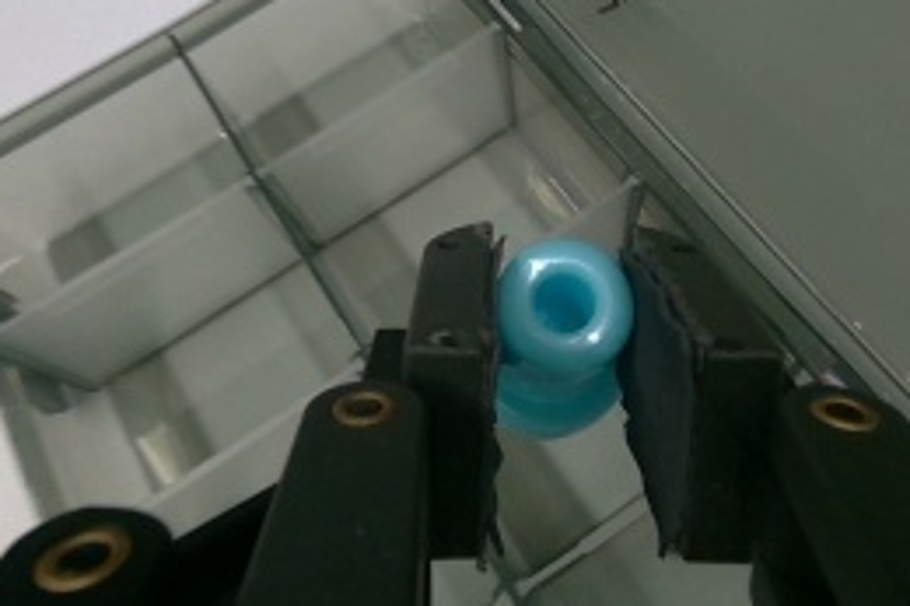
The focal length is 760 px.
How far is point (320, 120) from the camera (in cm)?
21.1
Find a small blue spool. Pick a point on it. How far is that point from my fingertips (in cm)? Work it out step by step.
Where the fingertips would meet: pixel (542, 275), depth ≈ 11.2 cm
Small blue spool: pixel (561, 285), depth ≈ 9.6 cm
Ahead = object depth − fingertip depth = 9.6 − 11.2 = -1.6 cm
Right of the fingertips ≈ 0.1 cm
Down from the fingertips ≈ 0.0 cm
Distance = √(ahead² + right² + down²) = √((-1.6)² + 0.1² + 0.0²) = 1.6 cm
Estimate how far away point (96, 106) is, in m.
0.181
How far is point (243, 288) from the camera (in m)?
0.188
